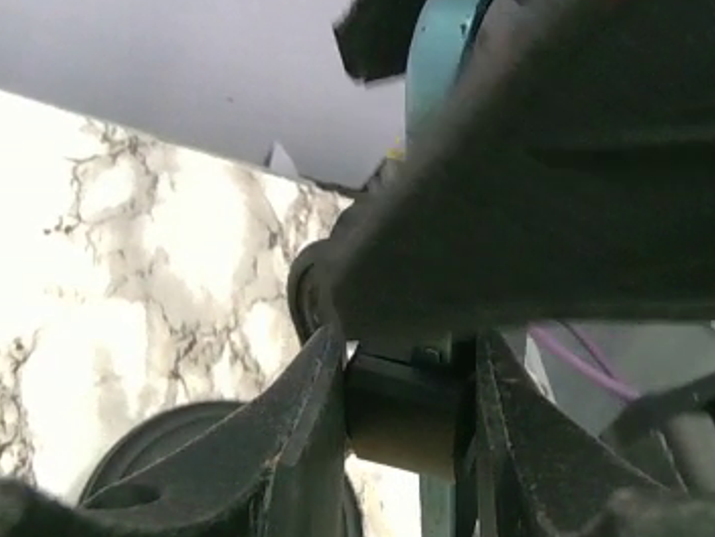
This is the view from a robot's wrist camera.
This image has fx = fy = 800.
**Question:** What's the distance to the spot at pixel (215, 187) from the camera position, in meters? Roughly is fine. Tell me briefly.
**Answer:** The z-distance from the camera to the spot at pixel (215, 187) is 0.47 m.

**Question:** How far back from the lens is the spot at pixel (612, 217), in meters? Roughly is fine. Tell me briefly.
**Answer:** From where the picture was taken, the spot at pixel (612, 217) is about 0.09 m away.

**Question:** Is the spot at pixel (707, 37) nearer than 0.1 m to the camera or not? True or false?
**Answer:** true

